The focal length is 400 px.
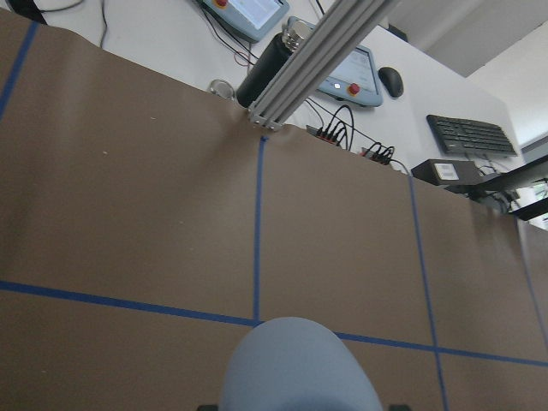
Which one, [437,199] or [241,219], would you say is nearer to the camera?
[241,219]

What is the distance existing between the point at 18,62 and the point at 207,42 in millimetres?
432

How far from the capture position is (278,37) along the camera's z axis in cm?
74.0

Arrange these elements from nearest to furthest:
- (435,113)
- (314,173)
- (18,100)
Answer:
1. (18,100)
2. (314,173)
3. (435,113)

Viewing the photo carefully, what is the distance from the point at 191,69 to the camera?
85.4 centimetres

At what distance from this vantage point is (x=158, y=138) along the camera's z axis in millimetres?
648

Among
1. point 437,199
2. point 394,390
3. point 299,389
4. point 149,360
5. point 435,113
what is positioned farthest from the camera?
point 435,113

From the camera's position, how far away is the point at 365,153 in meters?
1.016

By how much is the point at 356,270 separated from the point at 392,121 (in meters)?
0.605

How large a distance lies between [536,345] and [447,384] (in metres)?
0.351

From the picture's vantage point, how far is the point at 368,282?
0.758 metres

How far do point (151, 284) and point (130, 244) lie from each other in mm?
65

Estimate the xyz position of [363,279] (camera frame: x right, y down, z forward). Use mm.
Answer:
(170, 137, 755)

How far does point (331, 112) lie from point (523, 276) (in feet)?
2.163

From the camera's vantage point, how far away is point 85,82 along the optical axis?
0.620m

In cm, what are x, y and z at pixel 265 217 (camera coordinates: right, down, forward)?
(-1.4, 1.9, 69.5)

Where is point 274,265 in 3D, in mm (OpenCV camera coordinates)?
(1, 98, 666)

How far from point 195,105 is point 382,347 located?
548 mm

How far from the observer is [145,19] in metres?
0.844

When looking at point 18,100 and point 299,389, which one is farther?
point 18,100

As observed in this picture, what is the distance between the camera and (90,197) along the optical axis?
55.8 cm

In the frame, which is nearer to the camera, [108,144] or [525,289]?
[108,144]

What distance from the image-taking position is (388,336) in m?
0.732
